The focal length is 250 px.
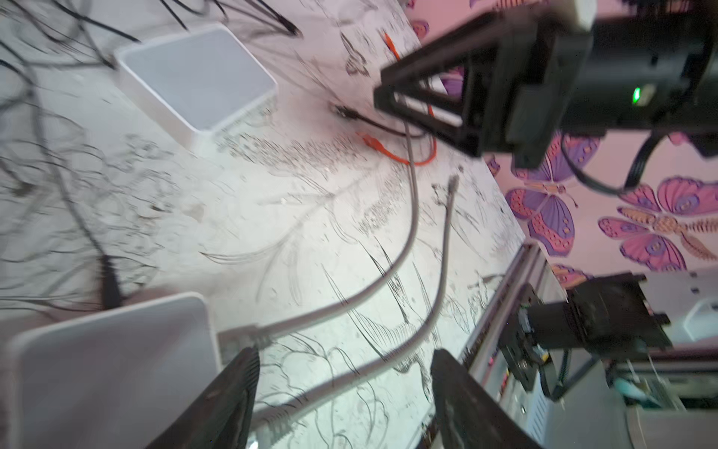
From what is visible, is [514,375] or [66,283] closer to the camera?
[66,283]

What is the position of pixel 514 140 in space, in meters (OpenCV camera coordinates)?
(0.094, -0.041, 0.139)

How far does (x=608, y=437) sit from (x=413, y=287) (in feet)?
1.69

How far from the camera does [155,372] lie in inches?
4.64

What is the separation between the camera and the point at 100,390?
0.11 m

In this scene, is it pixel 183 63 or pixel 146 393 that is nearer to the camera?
pixel 146 393

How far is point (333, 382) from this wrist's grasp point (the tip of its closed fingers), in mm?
115

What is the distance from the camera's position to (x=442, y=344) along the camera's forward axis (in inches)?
11.07

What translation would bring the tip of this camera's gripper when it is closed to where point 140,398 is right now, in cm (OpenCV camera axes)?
(-9.0, 2.4, 1.8)

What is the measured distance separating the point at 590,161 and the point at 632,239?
170mm

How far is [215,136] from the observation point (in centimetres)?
20.4

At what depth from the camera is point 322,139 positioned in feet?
0.93

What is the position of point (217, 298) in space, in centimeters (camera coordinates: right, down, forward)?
(-8.2, 4.8, 16.3)

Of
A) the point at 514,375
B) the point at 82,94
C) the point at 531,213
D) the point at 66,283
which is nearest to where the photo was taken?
the point at 66,283

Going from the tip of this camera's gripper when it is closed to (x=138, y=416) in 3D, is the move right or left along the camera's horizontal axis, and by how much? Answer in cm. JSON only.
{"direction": "left", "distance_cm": 8.9}

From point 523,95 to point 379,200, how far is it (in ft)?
0.63

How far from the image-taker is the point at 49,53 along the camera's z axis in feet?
0.51

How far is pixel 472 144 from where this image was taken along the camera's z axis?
16.0cm

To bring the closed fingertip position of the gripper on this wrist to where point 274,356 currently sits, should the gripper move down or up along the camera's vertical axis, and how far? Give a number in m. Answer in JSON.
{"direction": "down", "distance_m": 0.036}

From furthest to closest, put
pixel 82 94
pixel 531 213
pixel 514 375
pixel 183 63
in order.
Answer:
pixel 531 213, pixel 514 375, pixel 183 63, pixel 82 94

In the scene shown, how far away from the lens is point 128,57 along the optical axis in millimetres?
162

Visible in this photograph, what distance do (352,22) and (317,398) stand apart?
1.725 ft

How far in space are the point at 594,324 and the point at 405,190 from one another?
281 mm

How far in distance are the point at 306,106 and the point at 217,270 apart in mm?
196

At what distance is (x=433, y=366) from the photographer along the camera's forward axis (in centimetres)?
9.5

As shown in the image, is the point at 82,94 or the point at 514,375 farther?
the point at 514,375

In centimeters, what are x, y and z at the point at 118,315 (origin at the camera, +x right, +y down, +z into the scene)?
(-10.4, 4.2, 11.6)
